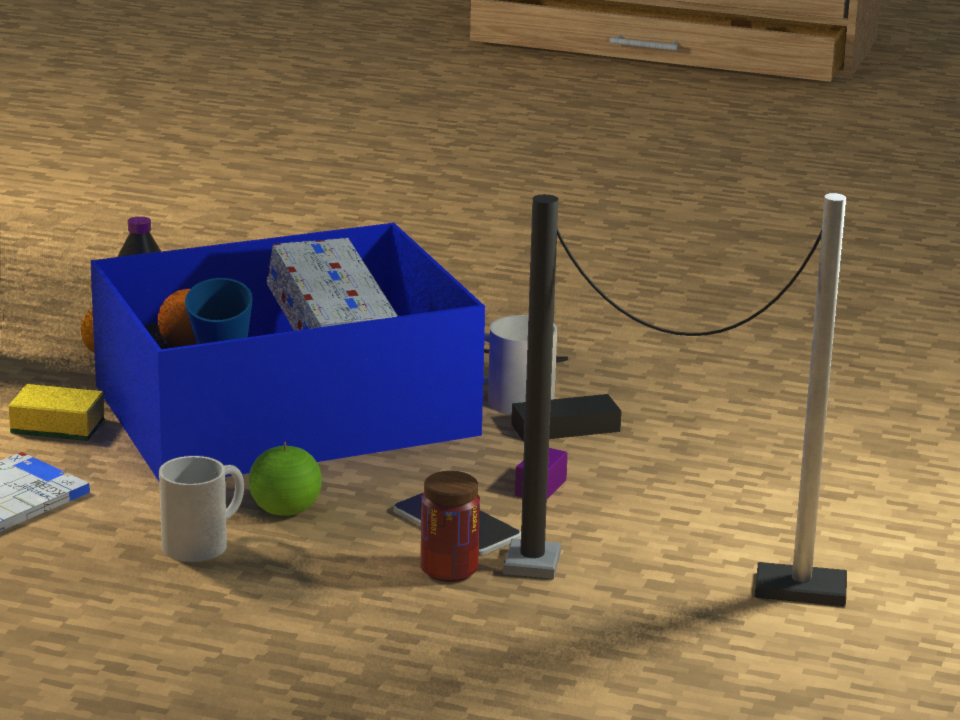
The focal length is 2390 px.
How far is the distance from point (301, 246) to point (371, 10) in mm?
1785

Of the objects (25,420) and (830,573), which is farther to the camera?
(25,420)

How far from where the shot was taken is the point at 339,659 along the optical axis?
2.42 meters

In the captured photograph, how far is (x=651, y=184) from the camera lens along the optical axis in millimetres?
3757

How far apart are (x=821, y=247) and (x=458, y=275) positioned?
104.4 centimetres

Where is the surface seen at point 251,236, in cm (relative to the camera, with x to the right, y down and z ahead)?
(-33.5, -18.1, 350.6)

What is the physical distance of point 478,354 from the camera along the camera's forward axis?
285.9cm

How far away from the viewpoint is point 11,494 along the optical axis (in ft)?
8.88

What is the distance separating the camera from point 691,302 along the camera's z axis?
331.2 centimetres

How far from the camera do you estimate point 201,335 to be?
2.80 meters

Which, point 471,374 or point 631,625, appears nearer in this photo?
point 631,625

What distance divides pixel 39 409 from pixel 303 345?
1.134 ft

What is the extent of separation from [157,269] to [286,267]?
18.2 centimetres

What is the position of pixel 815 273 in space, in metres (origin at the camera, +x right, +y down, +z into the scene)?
(0.480, -0.124, 3.424)

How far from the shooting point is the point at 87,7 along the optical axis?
4.62 metres

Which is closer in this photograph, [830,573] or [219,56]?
[830,573]

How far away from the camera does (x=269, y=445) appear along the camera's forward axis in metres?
2.79
